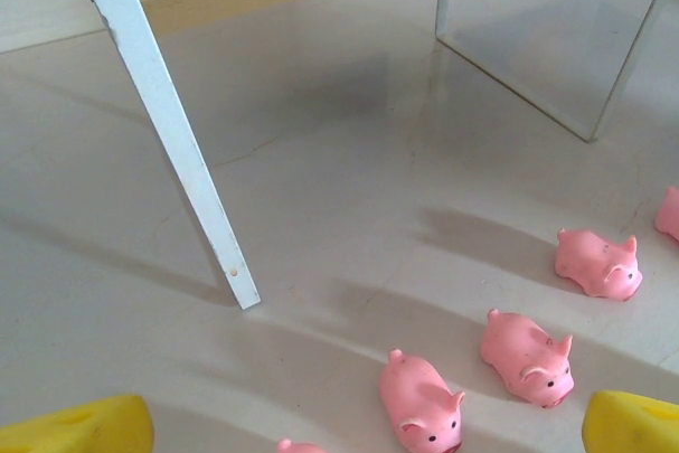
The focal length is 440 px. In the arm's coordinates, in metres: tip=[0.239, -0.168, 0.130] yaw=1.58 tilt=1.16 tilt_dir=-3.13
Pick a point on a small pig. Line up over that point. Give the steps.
Small pig: pixel (421, 406)
Where the gripper would land: below the picture
Offset right in the picture: about 0.023 m
Offset up in the picture: about 0.038 m
Picture right, in the arm's axes = (cos(yaw), sin(yaw)) = (cos(1.58), sin(1.58)) = (-0.009, 1.000)
Picture up, in the arm's axes = (-sin(yaw), cos(yaw)) = (-1.000, -0.009)
Move = offset right * picture right + offset up * picture up = 0.023 * (-0.009, 1.000) + 0.038 * (-1.000, -0.009) = (-0.038, 0.023) m
New position = tip + move = (0.239, -0.168) + (-0.038, 0.023) = (0.201, -0.145) m
Length of the move = sqrt((-0.038)^2 + 0.023^2) = 0.044 m
Lined up already (within 0.02 m)? 0.044 >= 0.02, so no
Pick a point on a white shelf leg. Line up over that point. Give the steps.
White shelf leg: pixel (118, 3)
Where the gripper would land: below the picture
Offset right in the picture: about -0.071 m
Offset up in the picture: about 0.104 m
Picture right, in the arm's axes = (cos(yaw), sin(yaw)) = (cos(1.58), sin(1.58)) = (-0.009, 1.000)
Picture up, in the arm's axes = (-sin(yaw), cos(yaw)) = (-1.000, -0.009)
Move = offset right * picture right + offset up * picture up = -0.071 * (-0.009, 1.000) + 0.104 * (-1.000, -0.009) = (-0.103, -0.072) m
New position = tip + move = (0.239, -0.168) + (-0.103, -0.072) = (0.136, -0.240) m
Length of the move = sqrt((-0.103)^2 + (-0.072)^2) = 0.126 m
Lined up already (within 0.02 m)? 0.126 >= 0.02, so no
